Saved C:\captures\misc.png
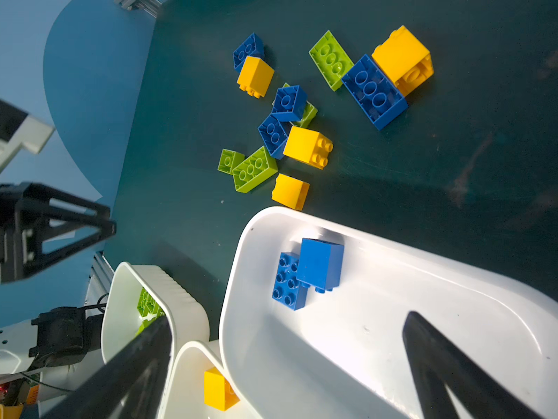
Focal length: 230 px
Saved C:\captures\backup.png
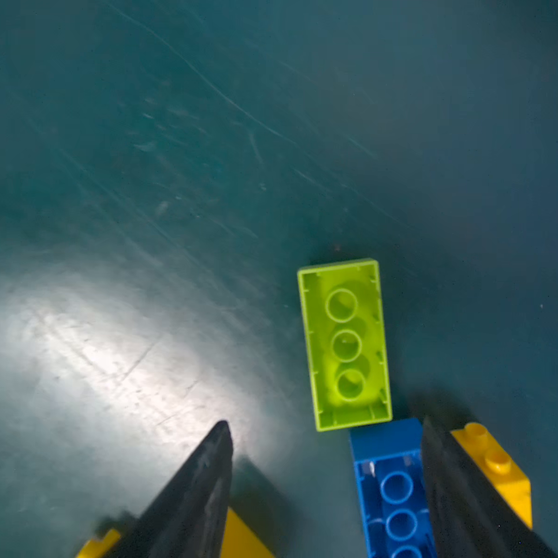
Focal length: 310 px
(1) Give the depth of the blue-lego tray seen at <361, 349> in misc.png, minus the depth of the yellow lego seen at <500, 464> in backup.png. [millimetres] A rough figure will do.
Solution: 94 mm
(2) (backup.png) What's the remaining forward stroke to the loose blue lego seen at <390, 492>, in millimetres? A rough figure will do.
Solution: around 12 mm
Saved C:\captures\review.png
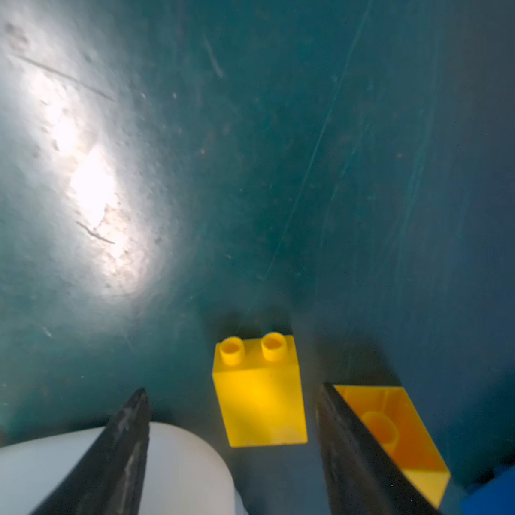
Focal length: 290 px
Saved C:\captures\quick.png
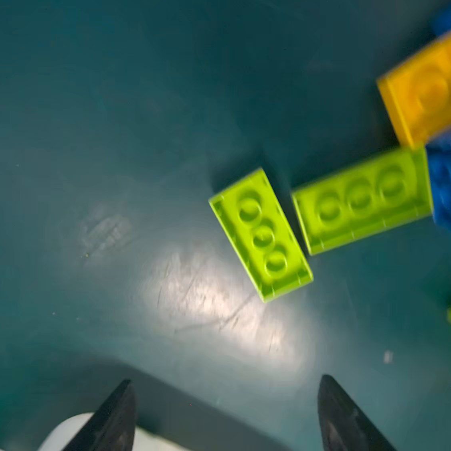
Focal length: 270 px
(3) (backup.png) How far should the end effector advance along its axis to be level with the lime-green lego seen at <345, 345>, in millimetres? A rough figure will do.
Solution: around 39 mm
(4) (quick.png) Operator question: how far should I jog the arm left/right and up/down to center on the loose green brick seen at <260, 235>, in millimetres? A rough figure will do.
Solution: right 21 mm, up 18 mm
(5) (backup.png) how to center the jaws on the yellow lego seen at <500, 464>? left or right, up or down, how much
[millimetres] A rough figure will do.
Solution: right 70 mm, down 32 mm
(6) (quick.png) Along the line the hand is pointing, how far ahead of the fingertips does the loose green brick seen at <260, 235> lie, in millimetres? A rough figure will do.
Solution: around 71 mm
